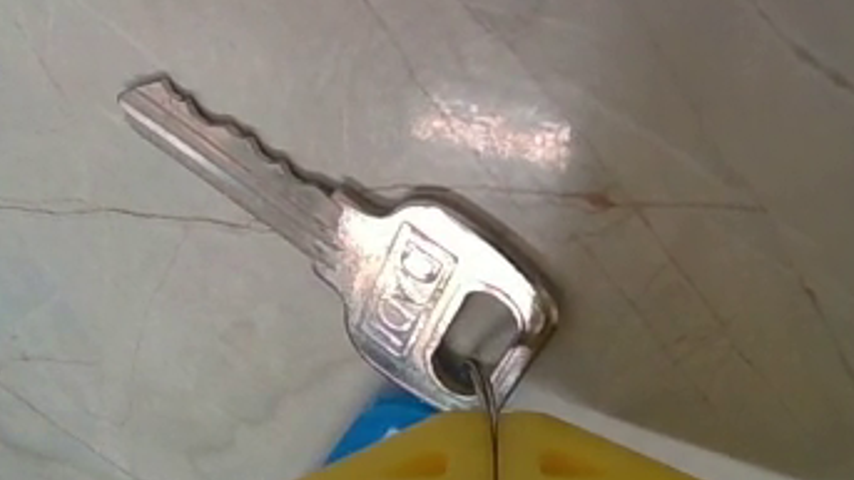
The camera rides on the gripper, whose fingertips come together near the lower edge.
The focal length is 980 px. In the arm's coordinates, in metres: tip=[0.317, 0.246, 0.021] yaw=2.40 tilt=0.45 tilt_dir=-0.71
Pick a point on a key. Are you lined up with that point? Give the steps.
Key: at (404, 267)
Going straight down, the gripper lands at: (528, 409)
Gap right in the picture ≈ -0.014 m
Gap up in the picture ≈ 0.013 m
Picture right, in the arm's axes = (cos(yaw), sin(yaw)) = (cos(2.40), sin(2.40)) = (-0.737, 0.675)
Picture up, in the arm's axes = (-sin(yaw), cos(yaw)) = (-0.675, -0.737)
Move = gap right × picture right + gap up × picture up = -0.014 × (-0.737, 0.675) + 0.013 × (-0.675, -0.737) = (0.002, -0.019) m
Goal = tip + move = (0.317, 0.246) + (0.002, -0.019) = (0.319, 0.227) m
Distance to move = √(0.002² + (-0.019)²) = 0.019 m
Lined up (within 0.02 m)? 0.019 < 0.02, so yes
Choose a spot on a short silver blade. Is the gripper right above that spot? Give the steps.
Short silver blade: at (217, 145)
Going straight down, the gripper lands at: (528, 409)
Gap right in the picture ≈ -0.037 m
Gap up in the picture ≈ 0.021 m
Picture right, in the arm's axes = (cos(yaw), sin(yaw)) = (cos(2.40), sin(2.40)) = (-0.737, 0.675)
Picture up, in the arm's axes = (-sin(yaw), cos(yaw)) = (-0.675, -0.737)
Move = gap right × picture right + gap up × picture up = -0.037 × (-0.737, 0.675) + 0.021 × (-0.675, -0.737) = (0.013, -0.040) m
Goal = tip + move = (0.317, 0.246) + (0.013, -0.040) = (0.330, 0.206) m
Distance to move = √(0.013² + (-0.040)²) = 0.042 m
Lined up (within 0.02 m)? 0.042 ≥ 0.02, so no
